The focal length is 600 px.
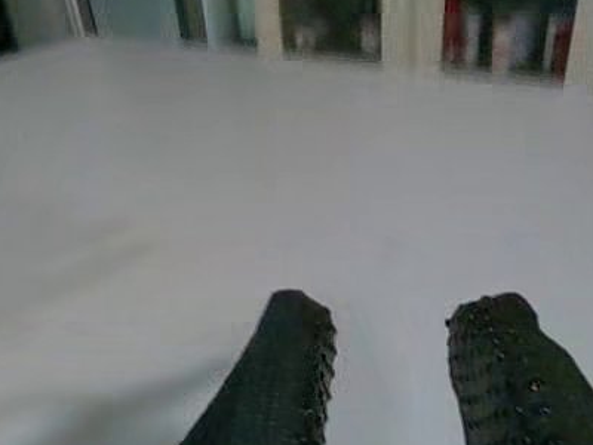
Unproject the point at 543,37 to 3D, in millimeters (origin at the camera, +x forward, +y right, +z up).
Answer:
(1059, 440, 329)

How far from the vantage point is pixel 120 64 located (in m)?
0.928

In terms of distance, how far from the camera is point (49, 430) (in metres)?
0.272

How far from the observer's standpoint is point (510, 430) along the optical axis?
0.068m

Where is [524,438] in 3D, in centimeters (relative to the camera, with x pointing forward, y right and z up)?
(6.5, 2.6, -2.5)

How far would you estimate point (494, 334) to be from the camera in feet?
0.258

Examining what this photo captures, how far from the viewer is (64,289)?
370 millimetres

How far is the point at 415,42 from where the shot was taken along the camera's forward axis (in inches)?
43.55

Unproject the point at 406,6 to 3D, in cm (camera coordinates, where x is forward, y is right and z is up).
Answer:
(108.5, 19.8, 38.3)

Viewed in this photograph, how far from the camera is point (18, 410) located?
0.933 ft

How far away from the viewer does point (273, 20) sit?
122.2 centimetres

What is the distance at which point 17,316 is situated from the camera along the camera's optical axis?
0.350 metres
